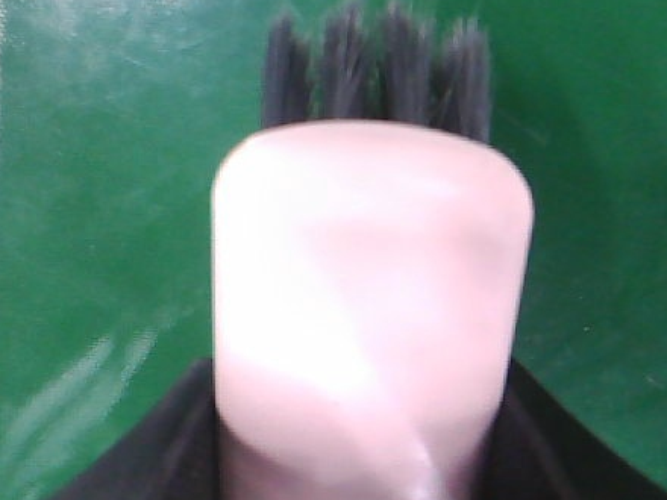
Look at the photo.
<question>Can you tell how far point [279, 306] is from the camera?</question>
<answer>102 mm</answer>
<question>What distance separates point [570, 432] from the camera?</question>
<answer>99 mm</answer>
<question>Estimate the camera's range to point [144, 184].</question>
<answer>200 mm</answer>
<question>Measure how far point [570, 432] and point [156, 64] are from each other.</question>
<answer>137 mm</answer>
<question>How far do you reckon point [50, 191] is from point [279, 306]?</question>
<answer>123 mm</answer>
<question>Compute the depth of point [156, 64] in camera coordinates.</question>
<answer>189 mm</answer>
